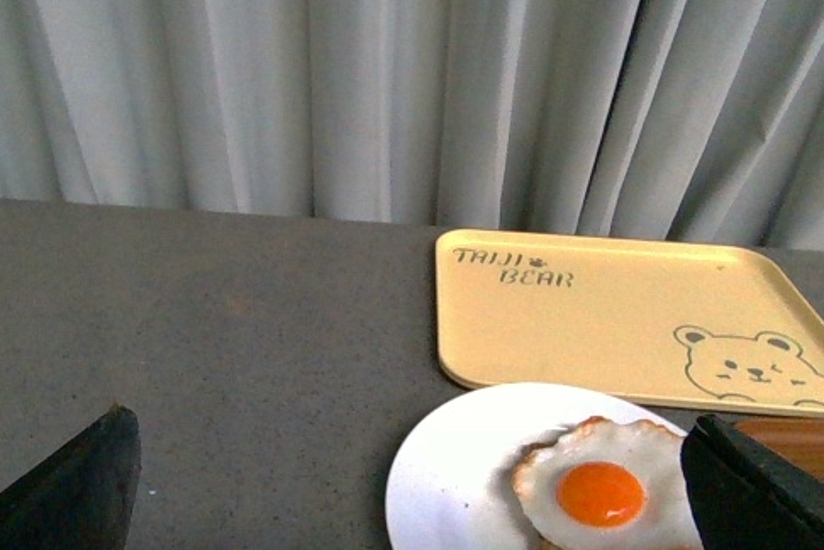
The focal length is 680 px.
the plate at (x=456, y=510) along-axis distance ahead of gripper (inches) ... 7
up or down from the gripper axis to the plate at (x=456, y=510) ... down
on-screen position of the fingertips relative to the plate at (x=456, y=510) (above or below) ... above
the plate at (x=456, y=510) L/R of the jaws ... right
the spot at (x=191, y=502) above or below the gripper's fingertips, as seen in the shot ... below
